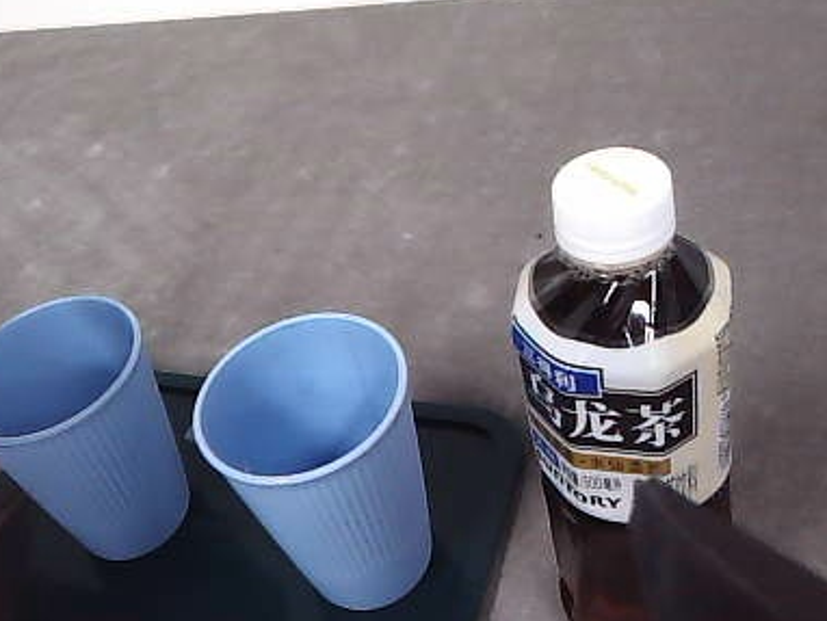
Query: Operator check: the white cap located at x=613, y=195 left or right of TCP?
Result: right
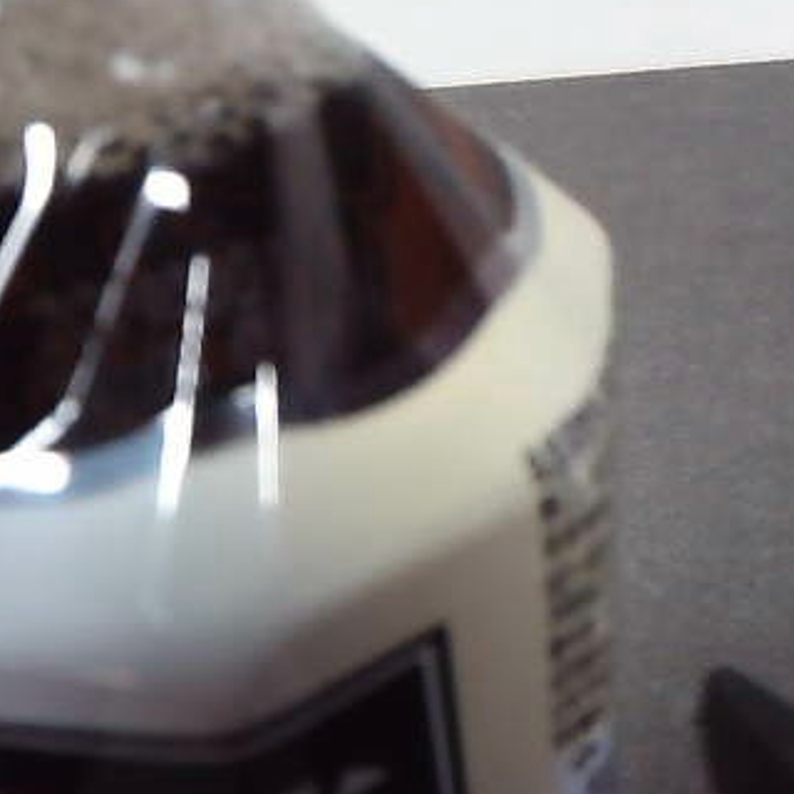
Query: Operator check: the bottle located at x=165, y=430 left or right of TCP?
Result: left
